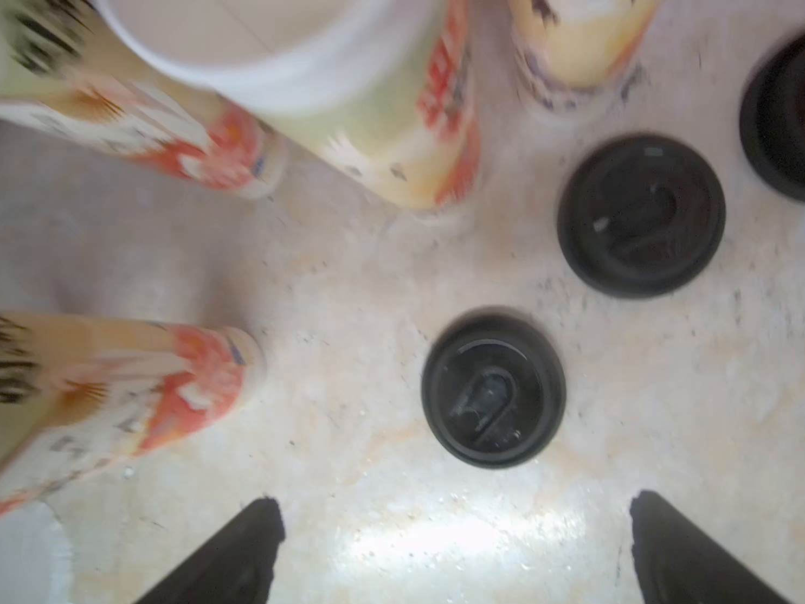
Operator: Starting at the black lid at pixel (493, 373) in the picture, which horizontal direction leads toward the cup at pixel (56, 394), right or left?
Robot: Left
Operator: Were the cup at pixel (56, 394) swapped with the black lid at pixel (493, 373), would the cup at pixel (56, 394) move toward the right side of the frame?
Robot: Yes
